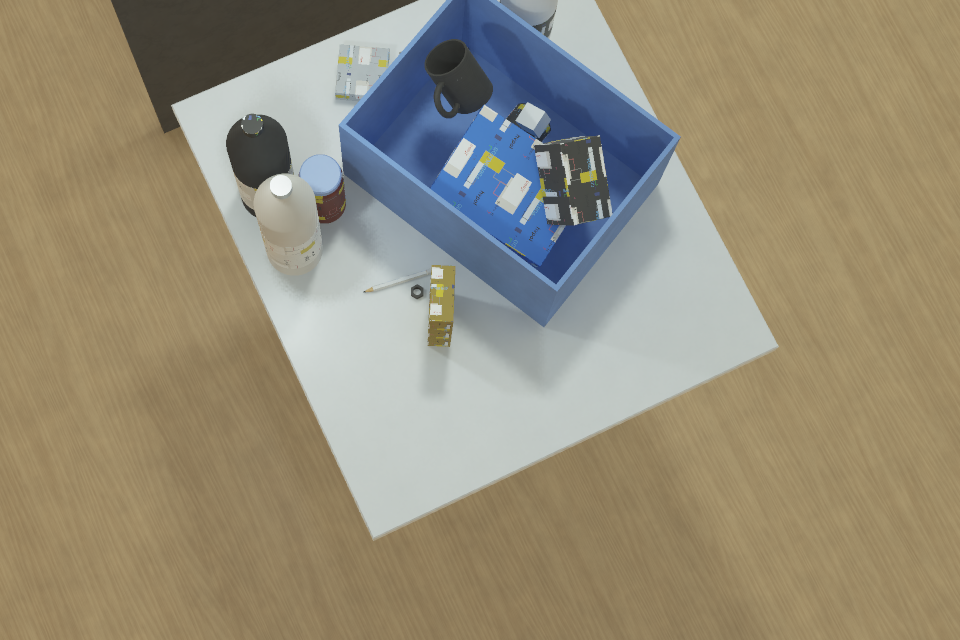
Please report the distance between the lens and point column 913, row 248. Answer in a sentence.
It's about 3.59 m away.

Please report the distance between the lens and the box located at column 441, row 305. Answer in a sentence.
It's about 2.39 m away.

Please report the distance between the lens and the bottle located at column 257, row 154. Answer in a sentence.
It's about 2.33 m away.

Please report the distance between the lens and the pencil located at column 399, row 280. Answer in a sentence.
It's about 2.56 m away.

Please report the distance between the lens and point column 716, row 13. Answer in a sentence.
It's about 3.70 m away.

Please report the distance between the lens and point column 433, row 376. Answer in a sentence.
It's about 2.53 m away.

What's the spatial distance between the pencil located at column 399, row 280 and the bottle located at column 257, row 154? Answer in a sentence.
The distance is about 0.34 m.

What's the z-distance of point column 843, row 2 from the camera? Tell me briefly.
3.72 m.

